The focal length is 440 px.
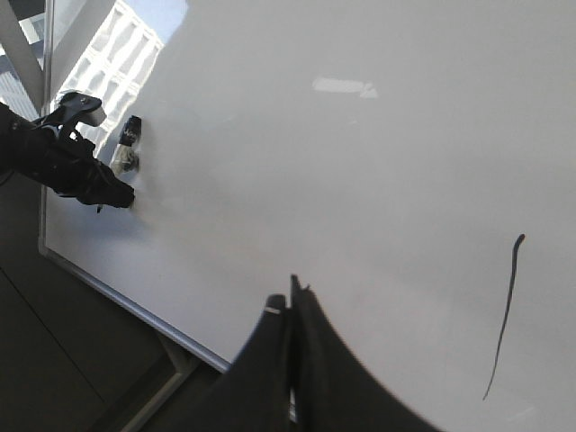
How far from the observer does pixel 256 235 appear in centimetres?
48.7

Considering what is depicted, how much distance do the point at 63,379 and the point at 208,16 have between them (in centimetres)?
90.0

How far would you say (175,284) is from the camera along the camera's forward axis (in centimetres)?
58.0

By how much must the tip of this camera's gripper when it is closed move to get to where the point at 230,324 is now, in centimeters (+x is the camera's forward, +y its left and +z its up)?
(40.9, 6.7, -10.9)

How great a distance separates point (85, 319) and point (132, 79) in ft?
2.12

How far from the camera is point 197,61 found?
514mm

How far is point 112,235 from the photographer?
0.65 metres

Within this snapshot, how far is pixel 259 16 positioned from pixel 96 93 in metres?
0.31

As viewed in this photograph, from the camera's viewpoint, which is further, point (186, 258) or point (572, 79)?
point (186, 258)

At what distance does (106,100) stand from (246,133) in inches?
10.36

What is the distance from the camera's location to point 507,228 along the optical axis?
0.33 meters

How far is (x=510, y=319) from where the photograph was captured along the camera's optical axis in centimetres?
33.8

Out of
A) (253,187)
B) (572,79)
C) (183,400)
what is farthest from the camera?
(183,400)

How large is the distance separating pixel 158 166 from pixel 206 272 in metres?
0.15

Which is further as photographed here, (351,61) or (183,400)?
(183,400)

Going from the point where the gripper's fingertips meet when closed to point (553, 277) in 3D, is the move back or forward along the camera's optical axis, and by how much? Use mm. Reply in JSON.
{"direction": "forward", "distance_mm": 202}

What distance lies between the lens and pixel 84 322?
1010 mm

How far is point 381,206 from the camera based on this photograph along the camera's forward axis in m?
0.40

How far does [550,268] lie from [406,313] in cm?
11.9

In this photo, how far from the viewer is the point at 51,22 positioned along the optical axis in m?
0.70

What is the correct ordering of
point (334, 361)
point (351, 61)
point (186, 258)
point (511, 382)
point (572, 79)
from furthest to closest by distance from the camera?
1. point (186, 258)
2. point (351, 61)
3. point (511, 382)
4. point (572, 79)
5. point (334, 361)

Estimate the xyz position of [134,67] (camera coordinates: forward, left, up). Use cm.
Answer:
(58.3, 19.7, 18.0)

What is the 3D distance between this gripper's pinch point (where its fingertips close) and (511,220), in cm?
27.2

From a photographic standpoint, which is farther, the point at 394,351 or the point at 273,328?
the point at 394,351

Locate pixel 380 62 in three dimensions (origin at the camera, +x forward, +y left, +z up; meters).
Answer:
(0.383, -0.082, 0.123)

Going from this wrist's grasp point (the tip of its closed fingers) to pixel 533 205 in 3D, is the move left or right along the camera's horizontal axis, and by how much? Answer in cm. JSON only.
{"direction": "right", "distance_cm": 17.6}

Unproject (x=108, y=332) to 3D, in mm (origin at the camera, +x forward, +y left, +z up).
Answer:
(1067, 422, -303)
